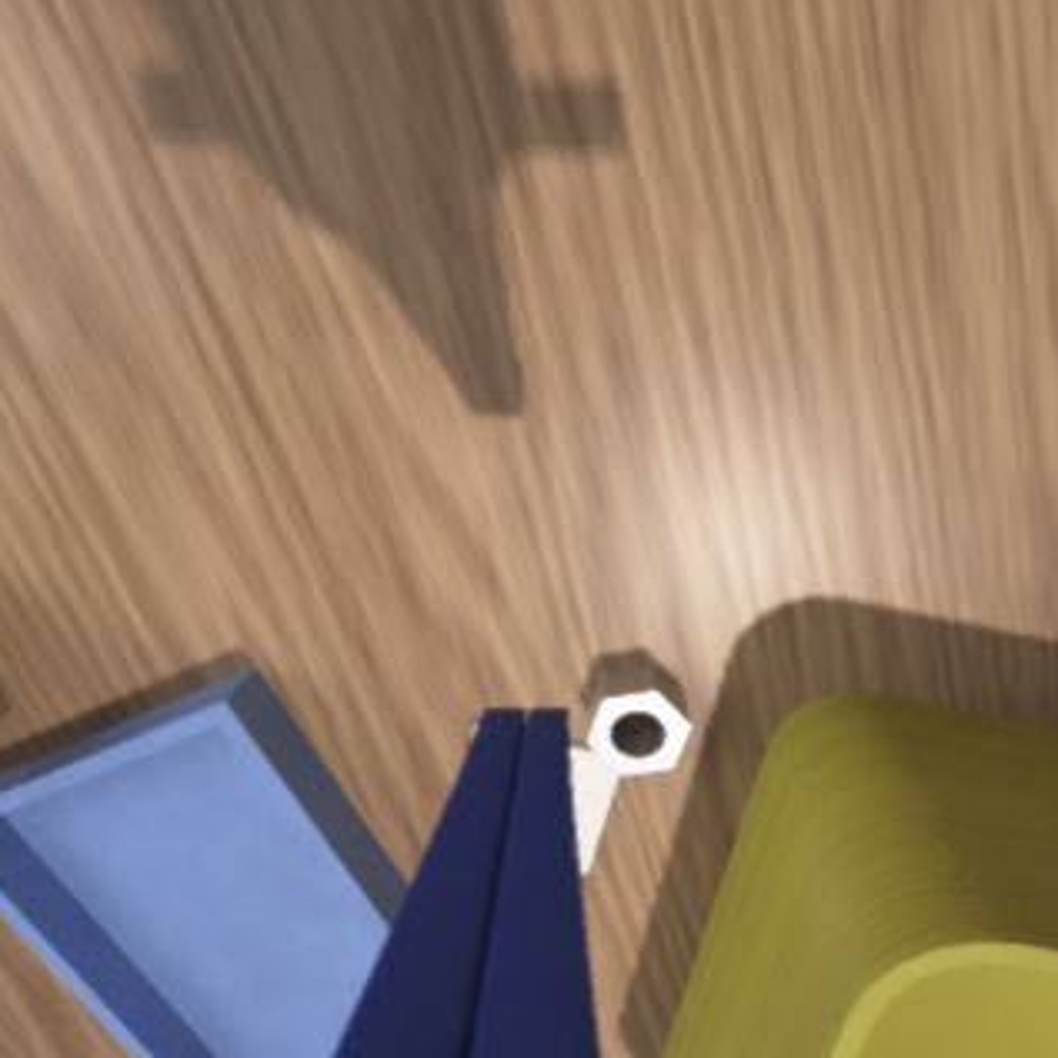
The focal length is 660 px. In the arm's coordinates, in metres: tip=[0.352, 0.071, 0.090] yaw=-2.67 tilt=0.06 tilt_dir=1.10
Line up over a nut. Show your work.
Nut: pixel (645, 739)
Spot straight below the gripper: (570, 530)
Gap right in the picture ≈ 0.023 m
Gap up in the picture ≈ -0.063 m
Picture right, in the arm's axes = (cos(yaw), sin(yaw)) = (cos(-2.67), sin(-2.67)) = (-0.891, -0.454)
Picture up, in the arm's axes = (-sin(yaw), cos(yaw)) = (0.454, -0.891)
Move = gap right × picture right + gap up × picture up = 0.023 × (-0.891, -0.454) + (-0.063) × (0.454, -0.891) = (-0.049, 0.046) m
Target = tip + move = (0.352, 0.071) + (-0.049, 0.046) = (0.303, 0.117) m
Distance to move = √((-0.049)² + 0.046²) = 0.067 m
Lined up before moving (within 0.02 m)? 0.067 ≥ 0.02, so no
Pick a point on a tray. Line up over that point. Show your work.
Tray: pixel (191, 889)
Spot straight below the gripper: (570, 530)
Gap right in the picture ≈ -0.126 m
Gap up in the picture ≈ -0.131 m
Picture right, in the arm's axes = (cos(yaw), sin(yaw)) = (cos(-2.67), sin(-2.67)) = (-0.891, -0.454)
Picture up, in the arm's axes = (-sin(yaw), cos(yaw)) = (0.454, -0.891)
Move = gap right × picture right + gap up × picture up = -0.126 × (-0.891, -0.454) + (-0.131) × (0.454, -0.891) = (0.053, 0.174) m
Target = tip + move = (0.352, 0.071) + (0.053, 0.174) = (0.405, 0.245) m
Distance to move = √(0.053² + 0.174²) = 0.182 m
Lined up before moving (within 0.02 m)? 0.182 ≥ 0.02, so no
